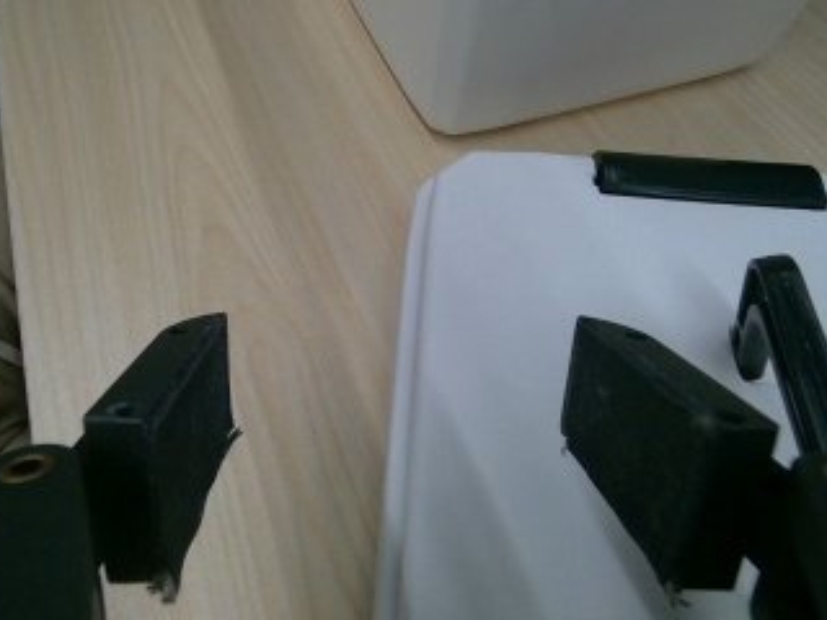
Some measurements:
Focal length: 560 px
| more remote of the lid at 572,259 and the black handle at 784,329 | the lid |
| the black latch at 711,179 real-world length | 70 mm |
